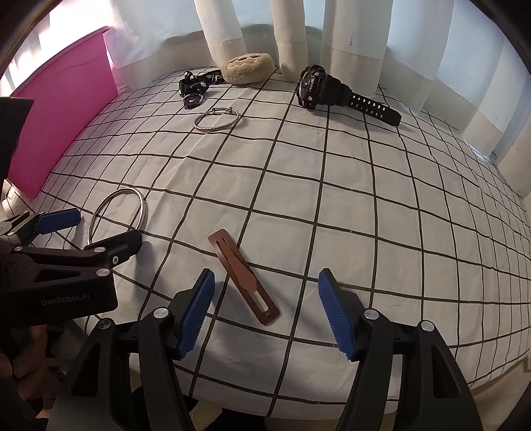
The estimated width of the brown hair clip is 0.5 in.
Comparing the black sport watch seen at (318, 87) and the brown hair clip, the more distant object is the black sport watch.
